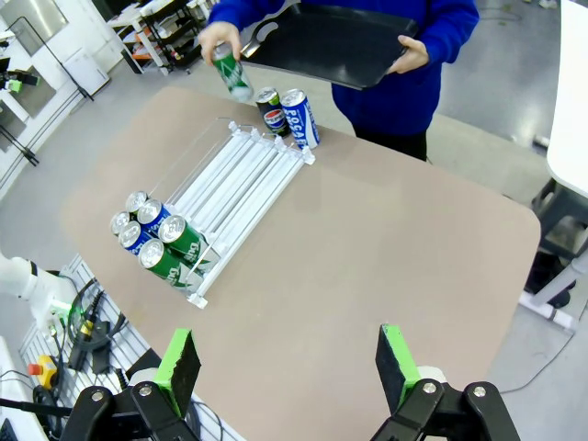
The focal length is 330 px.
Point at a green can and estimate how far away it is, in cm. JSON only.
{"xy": [175, 233], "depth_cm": 51.1}
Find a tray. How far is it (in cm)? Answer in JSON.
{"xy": [344, 46], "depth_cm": 61.9}
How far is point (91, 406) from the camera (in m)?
0.075
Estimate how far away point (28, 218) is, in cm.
253.4
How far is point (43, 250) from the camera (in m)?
2.224
